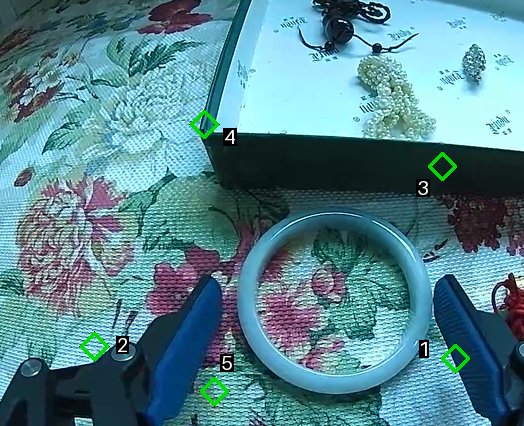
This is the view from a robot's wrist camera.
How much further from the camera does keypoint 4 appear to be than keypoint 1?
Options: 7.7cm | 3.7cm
3.7cm
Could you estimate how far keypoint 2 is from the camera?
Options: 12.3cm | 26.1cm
12.3cm
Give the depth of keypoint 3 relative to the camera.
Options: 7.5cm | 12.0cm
12.0cm
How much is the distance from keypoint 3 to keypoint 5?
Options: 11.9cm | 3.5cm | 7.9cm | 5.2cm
11.9cm
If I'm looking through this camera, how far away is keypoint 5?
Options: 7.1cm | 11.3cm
11.3cm
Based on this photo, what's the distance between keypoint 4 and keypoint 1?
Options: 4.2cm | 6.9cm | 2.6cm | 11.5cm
11.5cm
